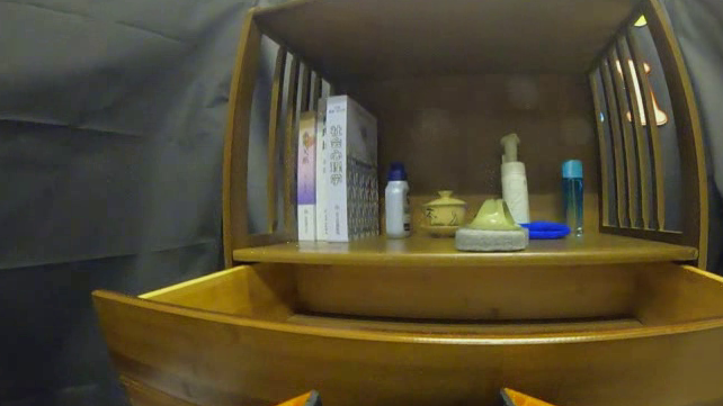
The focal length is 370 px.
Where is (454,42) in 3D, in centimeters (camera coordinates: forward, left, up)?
(53.7, -14.1, 30.6)

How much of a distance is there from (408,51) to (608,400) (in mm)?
615

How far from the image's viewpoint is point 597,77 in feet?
1.799

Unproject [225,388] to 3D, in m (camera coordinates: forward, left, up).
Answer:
(0.188, 0.087, -0.126)

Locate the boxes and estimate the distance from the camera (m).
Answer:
[340, 169], 0.536 m

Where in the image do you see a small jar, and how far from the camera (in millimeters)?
(446, 211), 566 millimeters

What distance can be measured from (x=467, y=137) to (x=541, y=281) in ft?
1.209

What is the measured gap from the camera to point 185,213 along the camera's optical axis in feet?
3.187

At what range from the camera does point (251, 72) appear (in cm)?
45.7

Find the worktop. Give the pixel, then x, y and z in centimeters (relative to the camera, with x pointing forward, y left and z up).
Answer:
(350,253), at (38.1, 1.2, -6.0)

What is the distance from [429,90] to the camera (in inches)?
27.81

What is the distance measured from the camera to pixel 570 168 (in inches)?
20.86

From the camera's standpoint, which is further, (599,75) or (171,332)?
(599,75)

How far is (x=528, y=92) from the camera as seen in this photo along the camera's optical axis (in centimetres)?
64.6

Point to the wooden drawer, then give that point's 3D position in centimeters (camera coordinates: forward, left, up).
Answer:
(463,362), at (14.4, -4.4, -8.1)

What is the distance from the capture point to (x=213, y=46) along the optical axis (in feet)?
3.726

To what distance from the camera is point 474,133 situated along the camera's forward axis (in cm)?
67.5

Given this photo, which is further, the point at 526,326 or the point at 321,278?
the point at 321,278

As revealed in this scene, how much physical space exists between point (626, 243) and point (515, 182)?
0.780 ft

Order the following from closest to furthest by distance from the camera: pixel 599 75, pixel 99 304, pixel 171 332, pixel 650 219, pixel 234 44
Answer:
pixel 171 332
pixel 99 304
pixel 650 219
pixel 599 75
pixel 234 44

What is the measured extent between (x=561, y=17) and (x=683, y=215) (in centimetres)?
35.0
